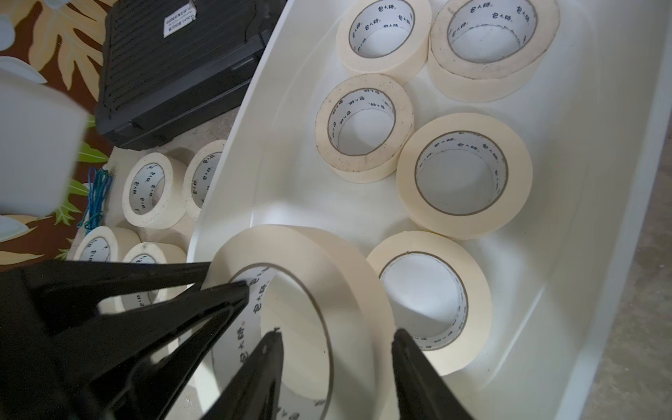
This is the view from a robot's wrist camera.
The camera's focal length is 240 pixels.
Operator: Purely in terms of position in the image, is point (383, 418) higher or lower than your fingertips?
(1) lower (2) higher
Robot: (1) lower
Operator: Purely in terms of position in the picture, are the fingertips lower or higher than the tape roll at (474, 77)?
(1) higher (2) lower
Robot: (2) lower
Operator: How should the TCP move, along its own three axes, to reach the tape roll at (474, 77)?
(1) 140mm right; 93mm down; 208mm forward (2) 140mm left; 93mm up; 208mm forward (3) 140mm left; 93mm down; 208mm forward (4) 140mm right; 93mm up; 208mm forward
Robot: (4) 140mm right; 93mm up; 208mm forward
